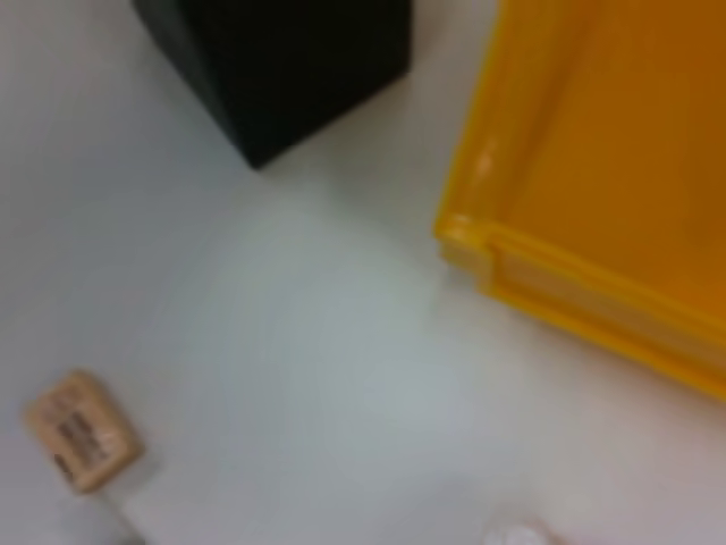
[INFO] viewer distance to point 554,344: 22.8 centimeters.
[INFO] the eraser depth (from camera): 21.2 centimeters.
